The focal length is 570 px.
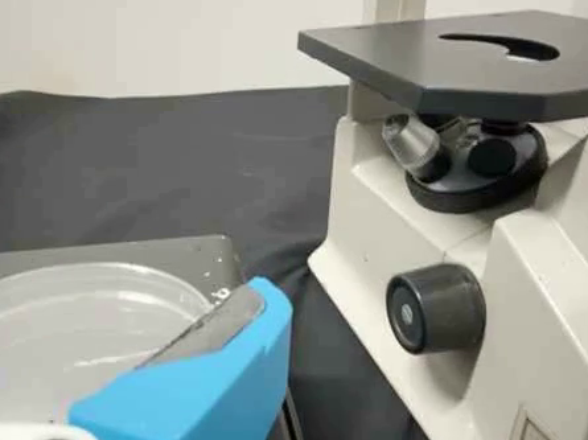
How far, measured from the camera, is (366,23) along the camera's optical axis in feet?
1.425

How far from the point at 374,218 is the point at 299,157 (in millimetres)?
326

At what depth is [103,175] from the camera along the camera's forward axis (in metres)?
0.649

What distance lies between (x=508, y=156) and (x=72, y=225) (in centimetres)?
39.6

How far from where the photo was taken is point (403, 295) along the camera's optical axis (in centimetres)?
28.6

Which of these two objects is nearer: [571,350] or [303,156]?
[571,350]

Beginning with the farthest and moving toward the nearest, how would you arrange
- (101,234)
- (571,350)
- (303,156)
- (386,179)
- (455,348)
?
(303,156) > (101,234) > (386,179) > (455,348) > (571,350)

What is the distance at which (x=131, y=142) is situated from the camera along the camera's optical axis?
758 millimetres

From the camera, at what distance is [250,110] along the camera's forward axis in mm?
879

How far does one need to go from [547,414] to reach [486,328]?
46 mm

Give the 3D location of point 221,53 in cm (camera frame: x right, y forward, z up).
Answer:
(-12.4, 98.2, 28.2)

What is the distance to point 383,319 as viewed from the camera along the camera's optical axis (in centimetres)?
37.1

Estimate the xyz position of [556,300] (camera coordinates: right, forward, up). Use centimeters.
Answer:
(10.5, 23.8, -3.3)

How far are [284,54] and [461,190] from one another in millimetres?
737

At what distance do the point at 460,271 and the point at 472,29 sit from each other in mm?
154

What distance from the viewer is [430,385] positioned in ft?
1.063

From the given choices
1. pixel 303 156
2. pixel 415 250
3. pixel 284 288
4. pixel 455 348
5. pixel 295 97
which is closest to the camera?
pixel 455 348

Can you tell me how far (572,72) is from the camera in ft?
0.836

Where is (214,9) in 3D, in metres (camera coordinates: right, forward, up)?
(-0.130, 0.952, 0.343)

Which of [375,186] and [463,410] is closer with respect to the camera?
[463,410]

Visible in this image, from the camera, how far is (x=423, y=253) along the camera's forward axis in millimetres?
322

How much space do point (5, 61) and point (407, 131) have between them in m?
0.875

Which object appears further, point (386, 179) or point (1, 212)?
point (1, 212)
